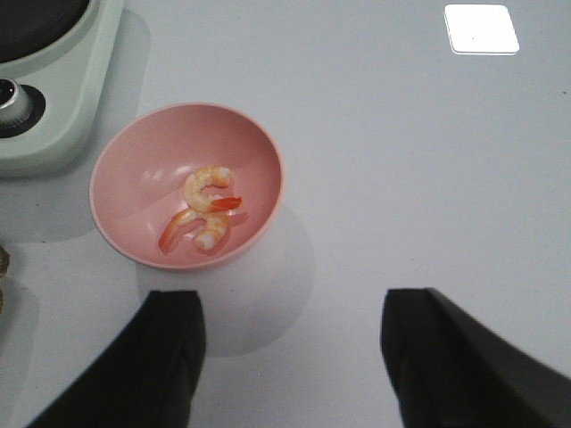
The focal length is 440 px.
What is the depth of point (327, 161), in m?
0.385
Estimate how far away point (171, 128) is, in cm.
34.4
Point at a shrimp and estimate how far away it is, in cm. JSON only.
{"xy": [207, 176], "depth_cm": 35.7}
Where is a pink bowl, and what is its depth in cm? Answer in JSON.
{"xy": [141, 169], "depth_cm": 34.2}
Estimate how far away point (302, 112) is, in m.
0.412
